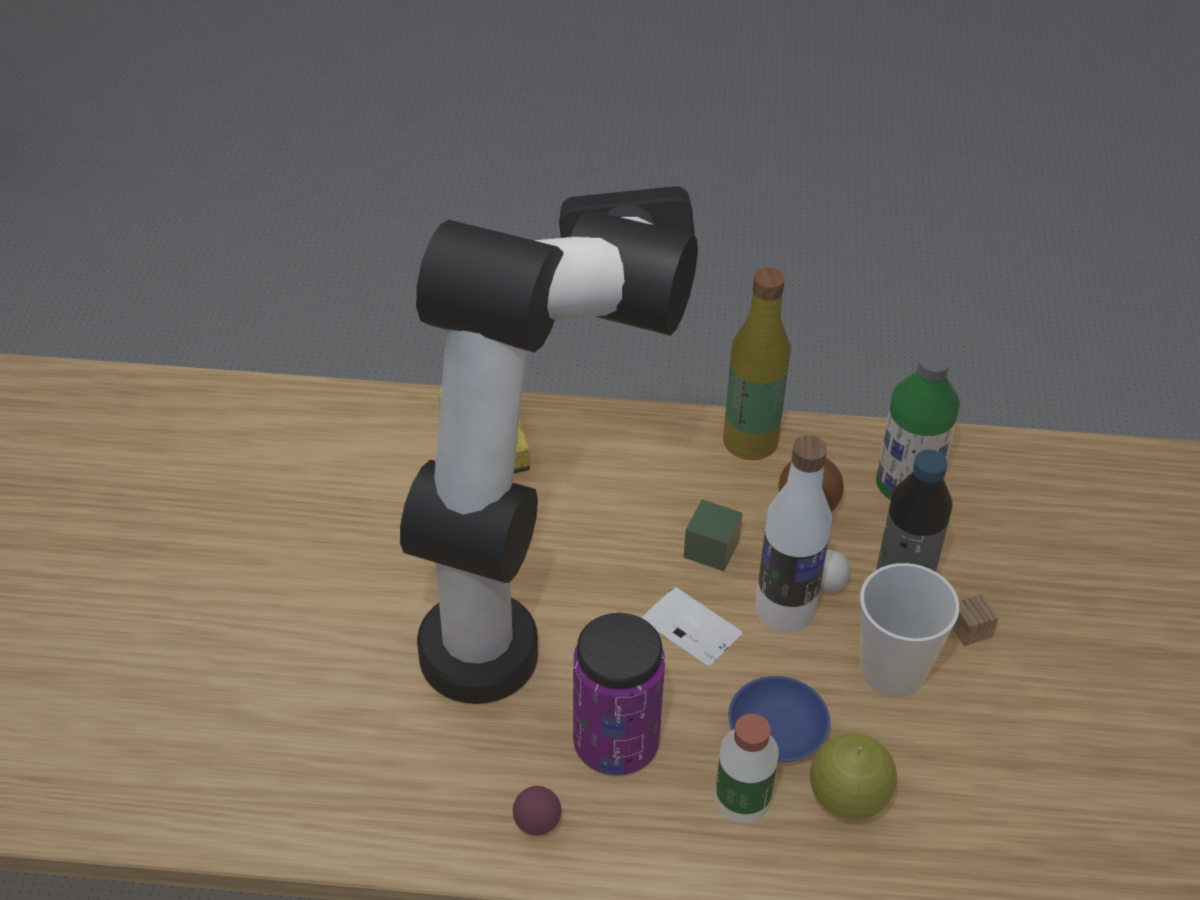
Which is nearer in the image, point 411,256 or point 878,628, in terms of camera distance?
point 878,628

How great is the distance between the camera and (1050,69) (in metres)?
3.378

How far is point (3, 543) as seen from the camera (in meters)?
1.692

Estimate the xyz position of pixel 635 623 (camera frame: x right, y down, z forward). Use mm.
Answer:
(31, 150, 1448)

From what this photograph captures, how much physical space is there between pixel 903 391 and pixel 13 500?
3.009 feet

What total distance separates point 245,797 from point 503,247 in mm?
558

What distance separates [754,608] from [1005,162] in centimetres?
178.0

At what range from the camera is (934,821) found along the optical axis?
148.8cm

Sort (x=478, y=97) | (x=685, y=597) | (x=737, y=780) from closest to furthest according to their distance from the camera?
(x=737, y=780), (x=685, y=597), (x=478, y=97)

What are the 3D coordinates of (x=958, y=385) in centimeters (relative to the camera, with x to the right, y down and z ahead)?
(59.0, -10.6, 275.3)

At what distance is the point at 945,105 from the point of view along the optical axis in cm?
328.9

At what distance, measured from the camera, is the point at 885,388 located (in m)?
2.746

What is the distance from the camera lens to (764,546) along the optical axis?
157.3cm

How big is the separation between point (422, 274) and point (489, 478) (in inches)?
7.45

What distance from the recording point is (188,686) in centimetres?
157.6

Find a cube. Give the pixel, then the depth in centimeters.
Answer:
(712, 535), 165.4 centimeters

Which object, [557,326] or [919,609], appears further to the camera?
[557,326]

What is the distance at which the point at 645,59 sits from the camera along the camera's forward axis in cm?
338.3
